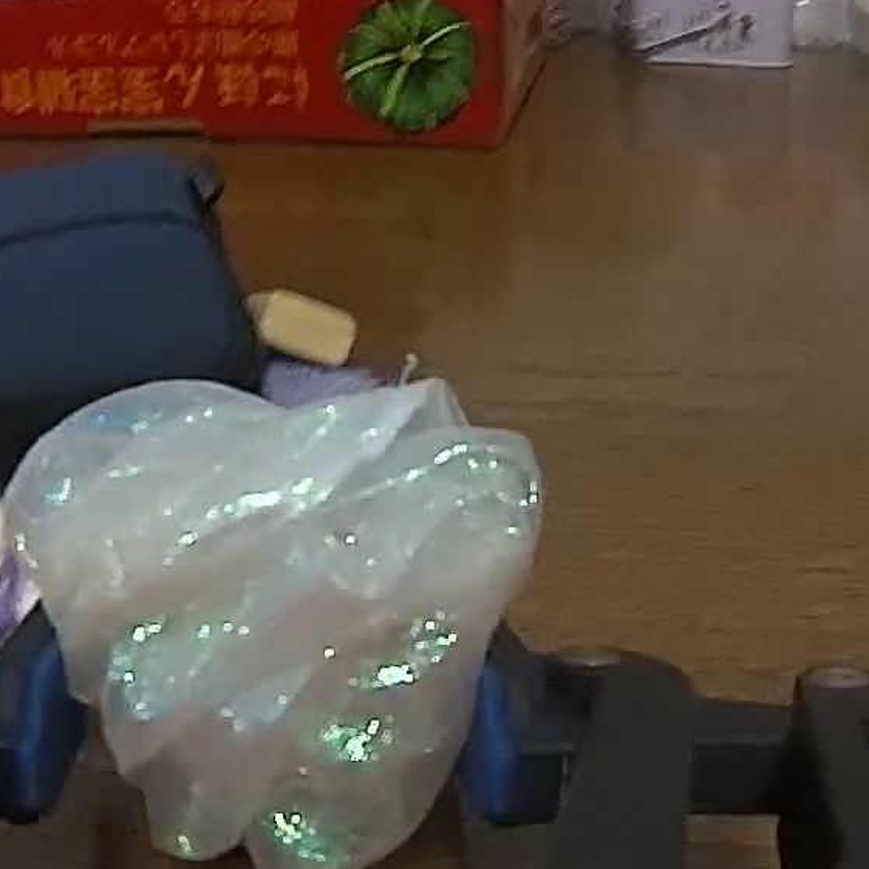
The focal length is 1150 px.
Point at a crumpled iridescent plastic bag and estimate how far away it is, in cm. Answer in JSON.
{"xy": [277, 579], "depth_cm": 10.7}
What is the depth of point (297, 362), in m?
0.255
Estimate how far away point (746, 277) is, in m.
0.329
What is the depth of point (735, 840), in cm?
13.3
